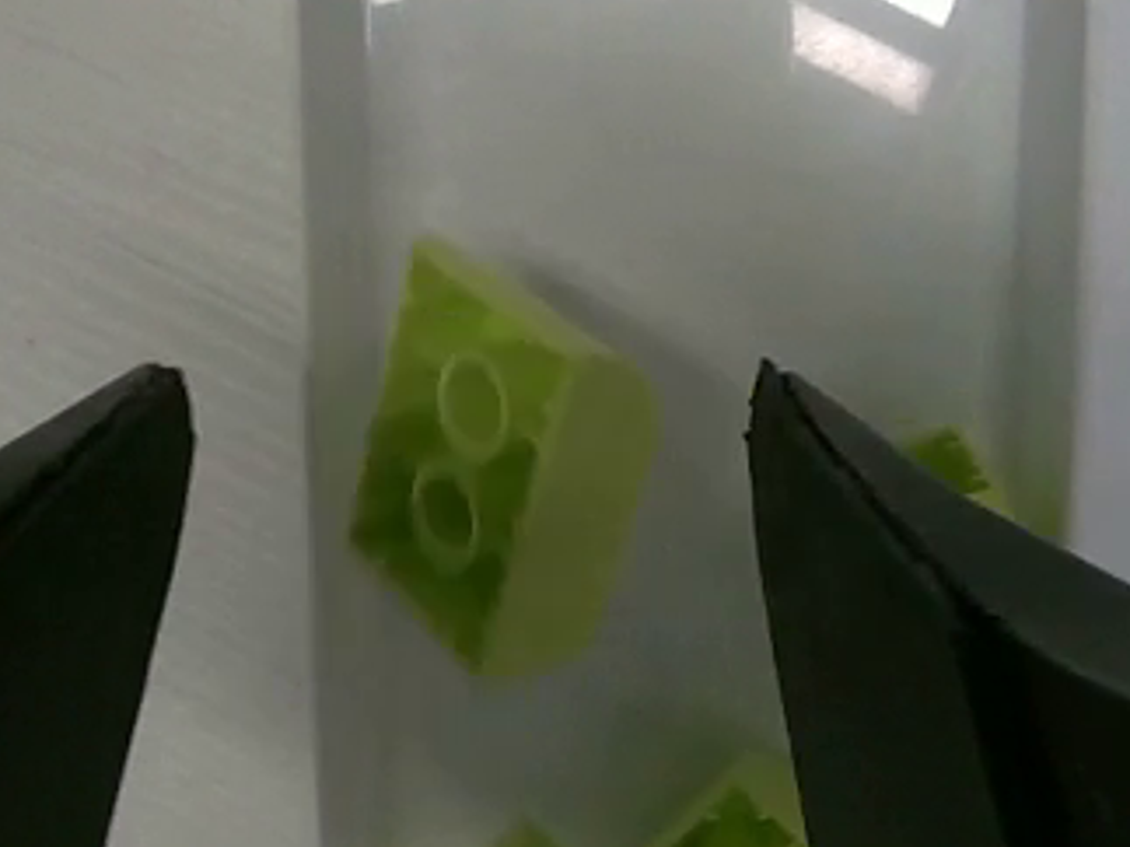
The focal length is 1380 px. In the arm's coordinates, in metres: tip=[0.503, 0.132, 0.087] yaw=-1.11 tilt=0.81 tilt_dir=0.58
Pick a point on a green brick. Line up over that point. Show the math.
Green brick: at (512, 435)
Spot straight below the gripper: (497, 365)
Gap right in the image ~ 0.001 m
Gap up in the image ~ -0.008 m
Image right, in the arm's axes = (cos(yaw), sin(yaw)) = (cos(-1.11), sin(-1.11)) = (0.445, -0.896)
Image up, in the arm's axes = (-sin(yaw), cos(yaw)) = (0.896, 0.445)
Move = gap right * image right + gap up * image up = 0.001 * (0.445, -0.896) + (-0.008) * (0.896, 0.445) = (-0.007, -0.004) m
Goal = tip + move = (0.503, 0.132) + (-0.007, -0.004) = (0.496, 0.128) m
Length of the move = sqrt((-0.007)**2 + (-0.004)**2) = 0.008 m
Lined up before moving (within 0.02 m)? 0.008 < 0.02, so yes
